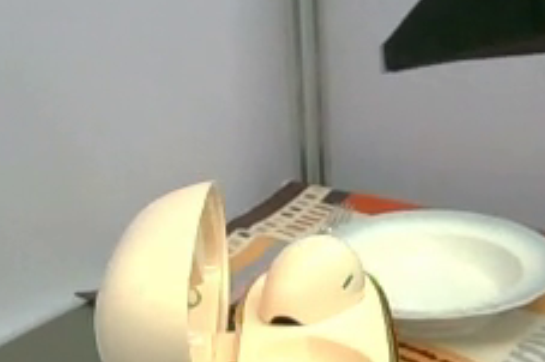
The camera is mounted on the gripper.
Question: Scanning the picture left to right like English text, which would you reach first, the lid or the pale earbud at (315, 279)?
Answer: the lid

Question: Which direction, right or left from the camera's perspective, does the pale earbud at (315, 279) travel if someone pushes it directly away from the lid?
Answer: right

